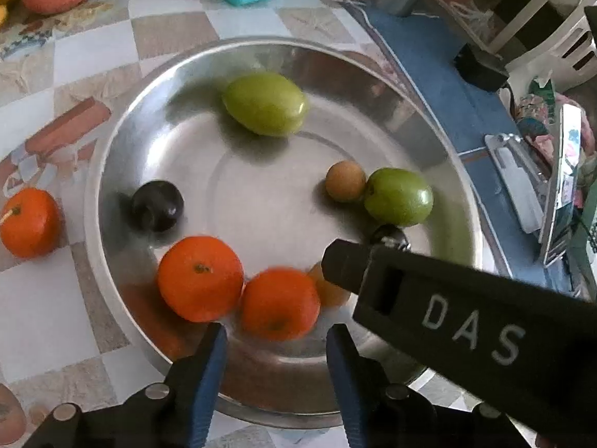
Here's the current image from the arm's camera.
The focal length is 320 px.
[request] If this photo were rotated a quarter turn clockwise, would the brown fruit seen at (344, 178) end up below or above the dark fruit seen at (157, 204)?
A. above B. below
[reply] B.
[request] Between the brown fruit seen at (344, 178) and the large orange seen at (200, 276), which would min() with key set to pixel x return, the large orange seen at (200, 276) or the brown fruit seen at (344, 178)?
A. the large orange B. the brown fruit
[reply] A.
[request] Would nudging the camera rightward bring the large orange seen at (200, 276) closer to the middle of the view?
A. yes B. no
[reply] B.
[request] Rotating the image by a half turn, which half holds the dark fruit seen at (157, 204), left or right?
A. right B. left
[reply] A.
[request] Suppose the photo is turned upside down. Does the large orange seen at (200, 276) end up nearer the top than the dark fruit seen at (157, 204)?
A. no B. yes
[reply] B.
